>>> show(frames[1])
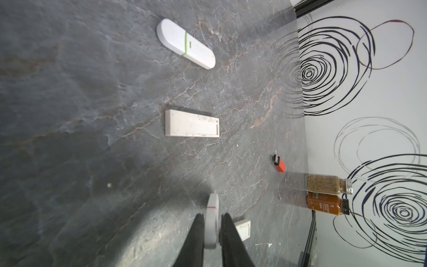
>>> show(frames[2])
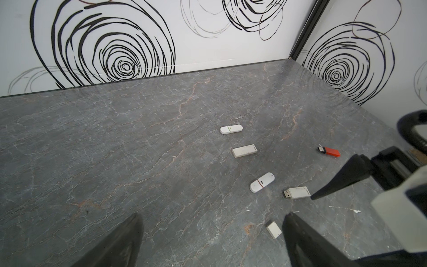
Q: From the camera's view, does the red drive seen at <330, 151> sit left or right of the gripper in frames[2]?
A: right
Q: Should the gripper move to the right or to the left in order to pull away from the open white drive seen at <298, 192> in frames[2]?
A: left
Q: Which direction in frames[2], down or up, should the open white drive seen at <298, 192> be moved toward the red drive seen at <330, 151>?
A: up
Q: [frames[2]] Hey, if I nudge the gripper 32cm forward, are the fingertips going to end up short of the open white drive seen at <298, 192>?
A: No.
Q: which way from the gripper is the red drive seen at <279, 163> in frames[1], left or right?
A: right
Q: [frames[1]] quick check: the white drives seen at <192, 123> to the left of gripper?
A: Yes.
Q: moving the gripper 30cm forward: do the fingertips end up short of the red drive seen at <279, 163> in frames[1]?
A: No.
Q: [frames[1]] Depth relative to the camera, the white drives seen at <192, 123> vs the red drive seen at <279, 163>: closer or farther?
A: closer
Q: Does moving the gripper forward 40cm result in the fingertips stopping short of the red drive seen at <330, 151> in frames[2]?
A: No.
